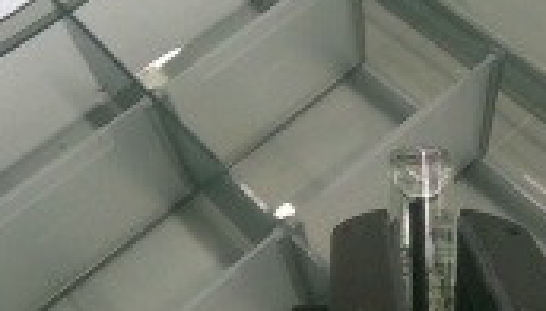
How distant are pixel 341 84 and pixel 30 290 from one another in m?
0.103

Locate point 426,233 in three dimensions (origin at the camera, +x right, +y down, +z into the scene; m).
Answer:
(0.020, 0.010, 0.088)

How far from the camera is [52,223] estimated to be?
0.168 meters

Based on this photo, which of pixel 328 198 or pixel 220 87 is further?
pixel 220 87

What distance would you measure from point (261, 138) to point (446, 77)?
0.191ft

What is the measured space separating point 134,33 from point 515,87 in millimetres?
117

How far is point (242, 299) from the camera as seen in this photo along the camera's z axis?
145mm

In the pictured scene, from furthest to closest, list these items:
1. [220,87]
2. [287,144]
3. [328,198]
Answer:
[287,144] > [220,87] > [328,198]

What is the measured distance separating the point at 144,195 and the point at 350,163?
0.057m

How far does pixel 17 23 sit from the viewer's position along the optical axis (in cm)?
18.8

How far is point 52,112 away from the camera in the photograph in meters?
0.223

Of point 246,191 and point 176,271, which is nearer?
point 246,191

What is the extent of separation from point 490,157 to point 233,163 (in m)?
0.072

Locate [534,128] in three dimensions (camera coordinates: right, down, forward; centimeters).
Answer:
(7.4, -0.8, 19.0)

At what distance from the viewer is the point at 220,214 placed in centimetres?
19.0

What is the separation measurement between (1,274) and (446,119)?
10.9 cm

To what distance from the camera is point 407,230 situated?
0.292 feet

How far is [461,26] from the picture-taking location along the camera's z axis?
163mm

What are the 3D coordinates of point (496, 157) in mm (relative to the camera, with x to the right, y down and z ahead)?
(62, 0, 187)

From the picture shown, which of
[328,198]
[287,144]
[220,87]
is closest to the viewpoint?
[328,198]

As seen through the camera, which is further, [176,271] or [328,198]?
[176,271]

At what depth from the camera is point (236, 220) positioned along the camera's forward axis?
186 mm

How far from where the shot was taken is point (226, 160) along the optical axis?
197mm
